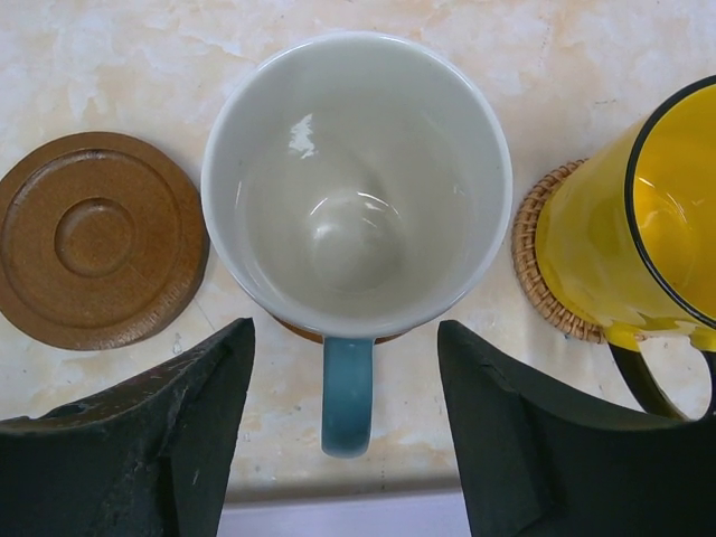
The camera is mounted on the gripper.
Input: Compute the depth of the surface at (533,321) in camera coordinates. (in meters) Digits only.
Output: 0.22
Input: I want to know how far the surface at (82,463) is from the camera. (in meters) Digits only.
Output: 0.06
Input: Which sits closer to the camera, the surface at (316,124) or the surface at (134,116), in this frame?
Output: surface at (316,124)
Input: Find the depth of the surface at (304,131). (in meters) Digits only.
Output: 0.14
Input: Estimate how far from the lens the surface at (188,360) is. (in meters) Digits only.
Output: 0.11
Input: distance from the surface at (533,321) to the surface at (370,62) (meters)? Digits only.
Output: 0.16
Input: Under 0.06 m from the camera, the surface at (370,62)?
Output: no
